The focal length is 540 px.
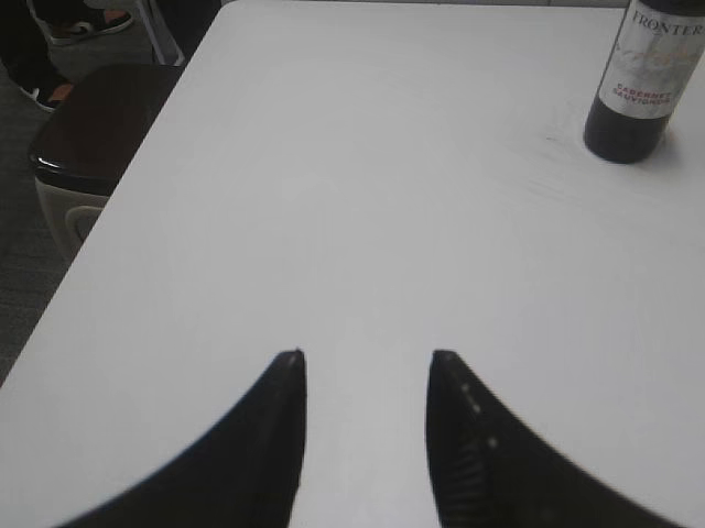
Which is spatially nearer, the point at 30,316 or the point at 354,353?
the point at 354,353

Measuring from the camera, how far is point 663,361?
1.104 ft

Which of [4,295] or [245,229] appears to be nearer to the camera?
[245,229]

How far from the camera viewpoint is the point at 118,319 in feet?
1.234

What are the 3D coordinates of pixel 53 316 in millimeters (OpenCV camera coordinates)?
(-211, 47, 380)

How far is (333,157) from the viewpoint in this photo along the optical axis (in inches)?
18.53

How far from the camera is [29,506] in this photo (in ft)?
0.986

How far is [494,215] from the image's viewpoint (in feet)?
1.375

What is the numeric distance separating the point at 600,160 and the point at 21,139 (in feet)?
5.597

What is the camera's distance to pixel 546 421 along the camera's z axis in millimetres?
316

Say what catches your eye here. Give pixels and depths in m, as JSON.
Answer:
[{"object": "dark bin", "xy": [94, 132], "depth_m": 0.842}]

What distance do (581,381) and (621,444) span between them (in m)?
0.041

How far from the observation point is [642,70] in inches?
15.27

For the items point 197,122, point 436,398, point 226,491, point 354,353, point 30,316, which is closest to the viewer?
point 226,491

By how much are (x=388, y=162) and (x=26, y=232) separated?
127.1cm

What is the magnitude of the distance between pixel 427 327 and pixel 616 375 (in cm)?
11.7

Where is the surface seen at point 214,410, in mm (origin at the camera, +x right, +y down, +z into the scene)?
(-86, 99, 330)

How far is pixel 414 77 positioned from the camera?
21.22 inches
